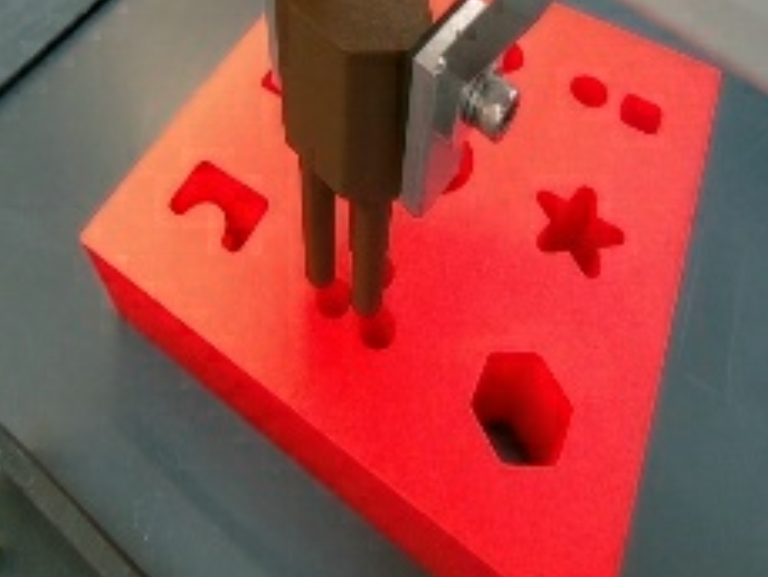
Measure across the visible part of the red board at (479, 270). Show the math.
True size ~ 23.8 cm
Edge pixels: (314, 471), (662, 50)
Size in pixels = sqrt((662 - 314)**2 + (471 - 50)**2) = 546 px
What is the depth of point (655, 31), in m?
0.357
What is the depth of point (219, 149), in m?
0.252
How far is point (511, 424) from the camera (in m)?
0.225
